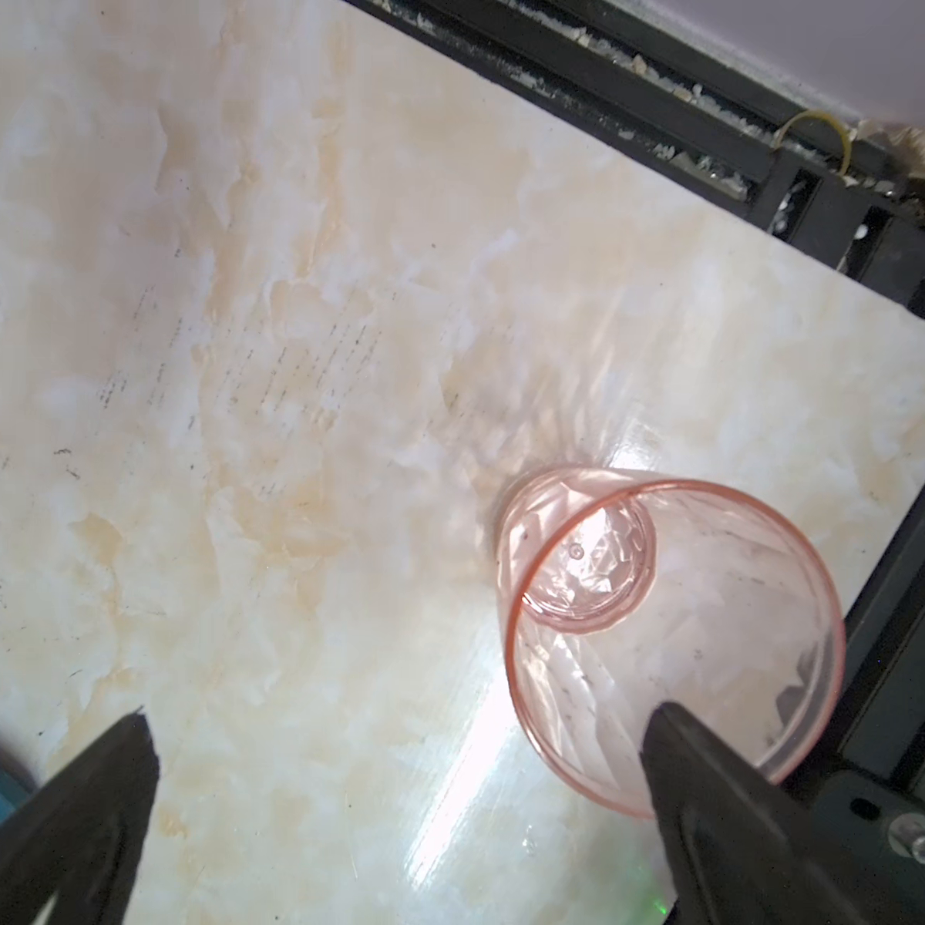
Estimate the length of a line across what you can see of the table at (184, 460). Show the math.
Real span ≈ 30.3 cm
Edge pixels: (21, 759), (414, 42)
Apparent span = √((414 - 21)² + (759 - 42)²) = 818 px
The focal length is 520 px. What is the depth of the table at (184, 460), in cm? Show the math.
Depth = focal length × real span / apparent span = 520 × 30.3 / 818 = 19.3 cm
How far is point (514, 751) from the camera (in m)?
0.203
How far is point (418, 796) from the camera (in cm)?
20.6
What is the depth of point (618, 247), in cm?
18.6
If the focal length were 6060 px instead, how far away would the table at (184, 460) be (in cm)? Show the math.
Depth = focal length × real span / apparent span = 6060 × 30.3 / 818 = 224.5 cm
